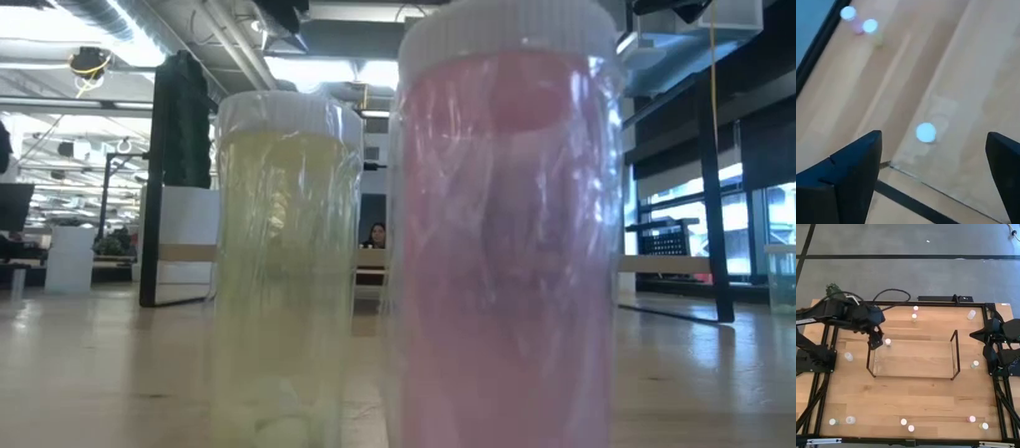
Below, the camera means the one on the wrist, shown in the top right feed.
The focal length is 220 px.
the tiny white-capped pale medicine bottle at (926, 132) distance to camera: 303 mm
